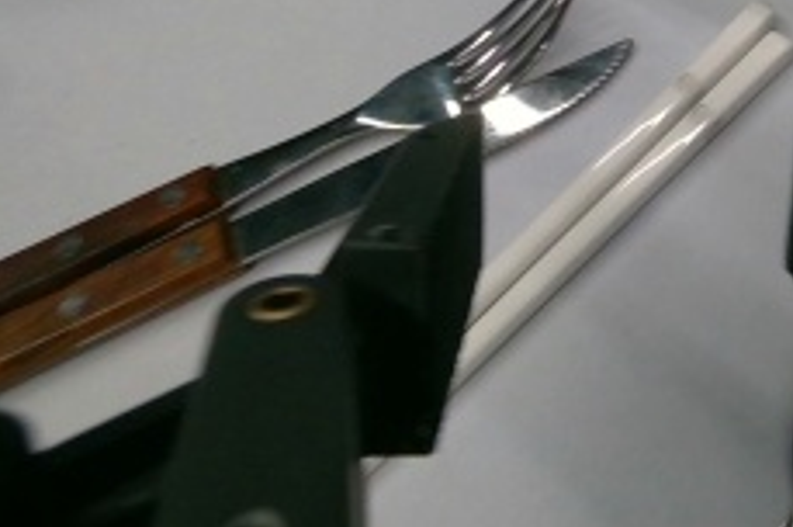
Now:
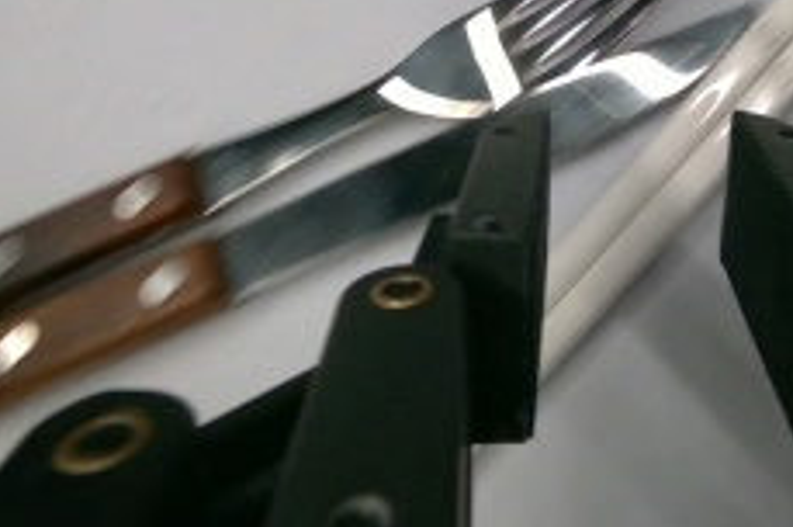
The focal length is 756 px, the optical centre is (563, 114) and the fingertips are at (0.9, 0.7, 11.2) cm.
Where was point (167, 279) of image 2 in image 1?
[186, 254]
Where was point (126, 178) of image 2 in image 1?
[162, 186]
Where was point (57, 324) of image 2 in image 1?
[102, 289]
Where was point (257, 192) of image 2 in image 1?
[262, 194]
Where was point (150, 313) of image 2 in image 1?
[172, 278]
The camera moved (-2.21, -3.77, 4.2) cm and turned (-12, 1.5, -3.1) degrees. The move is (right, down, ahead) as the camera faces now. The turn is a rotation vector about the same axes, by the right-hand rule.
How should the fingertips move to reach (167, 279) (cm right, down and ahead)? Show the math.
Match in image 1: (186, 254)
Lens distortion: small
Corrected for the turn = (186, 254) rotated by (12, -1.5, 3.1) degrees = (164, 74)
Parallax in y = 74 - 279 = -205 px
Pixels from centre = 74 - 114 = -40 px
Depth = (focal length * move down - pixels from centre * move ahead) / parallax = (756 * (-3.77) - (-40) * 4.2) / (-205) = (-2850.12 - (-168)) / (-205) = -2682.12 / (-205) = 13.1 cm
Right of the camera = (x - centre x) * depth / focal length = (167 - 563) * 13.1 / 756 = -6.9 cm
Down from the camera = (y - centre y) * depth / focal length = (279 - 114) * 13.1 / 756 = 2.9 cm
From the fingertips = (right, down, depth) - fingertips = (-6.9, 2.9, 13.1) - (0.9, 0.7, 11.2) = (-7.8, 2.2, 1.9) cm
Between the fingers? no
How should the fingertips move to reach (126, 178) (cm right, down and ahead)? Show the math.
Match in image 1: (162, 186)
Lens distortion: small
Corrected for the turn = (162, 186) rotated by (12, -1.5, 3.1) degrees = (135, 4)
Parallax in y = 4 - 178 = -174 px
Pixels from centre = 4 - 114 = -110 px
Depth = (focal length * move down - pixels from centre * move ahead) / parallax = (756 * (-3.77) - (-110) * 4.2) / (-174) = (-2850.12 - (-462)) / (-174) = -2388.12 / (-174) = 13.7 cm
Right of the camera = (x - centre x) * depth / focal length = (126 - 563) * 13.7 / 756 = -7.9 cm
Down from the camera = (y - centre y) * depth / focal length = (178 - 114) * 13.7 / 756 = 1.2 cm
From the fingertips = (right, down, depth) - fingertips = (-7.9, 1.2, 13.7) - (0.9, 0.7, 11.2) = (-8.8, 0.5, 2.5) cm
Between the fingers? no
